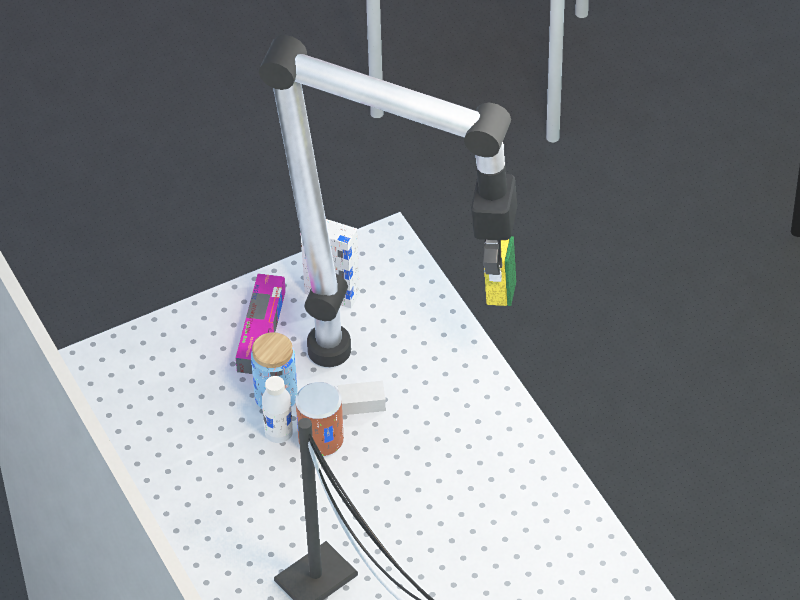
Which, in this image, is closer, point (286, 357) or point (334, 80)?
point (334, 80)

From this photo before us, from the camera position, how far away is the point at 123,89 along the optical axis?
19.884 ft

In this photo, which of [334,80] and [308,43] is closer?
[334,80]

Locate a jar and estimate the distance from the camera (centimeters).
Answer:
[273,362], 451.6 centimeters

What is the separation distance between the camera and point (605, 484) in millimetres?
5364

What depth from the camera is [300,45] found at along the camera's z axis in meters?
4.19

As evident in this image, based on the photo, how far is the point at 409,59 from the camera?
6103mm

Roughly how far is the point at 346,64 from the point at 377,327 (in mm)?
1478

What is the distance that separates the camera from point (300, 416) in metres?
4.49

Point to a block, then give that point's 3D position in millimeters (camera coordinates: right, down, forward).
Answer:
(362,397), at (-61, 159, 4595)

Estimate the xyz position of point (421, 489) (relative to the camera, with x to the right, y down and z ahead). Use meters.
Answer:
(0.034, 0.304, 4.513)

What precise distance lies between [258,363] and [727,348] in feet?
4.47

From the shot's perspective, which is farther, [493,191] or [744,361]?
[744,361]

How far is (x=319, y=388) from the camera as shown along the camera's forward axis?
450.9 cm

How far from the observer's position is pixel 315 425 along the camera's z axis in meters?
4.49

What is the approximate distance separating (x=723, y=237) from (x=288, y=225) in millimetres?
894

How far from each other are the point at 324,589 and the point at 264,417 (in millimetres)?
327

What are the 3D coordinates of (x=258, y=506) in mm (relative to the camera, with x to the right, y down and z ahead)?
(-226, 330, 4497)

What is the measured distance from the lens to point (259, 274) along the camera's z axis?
4757mm
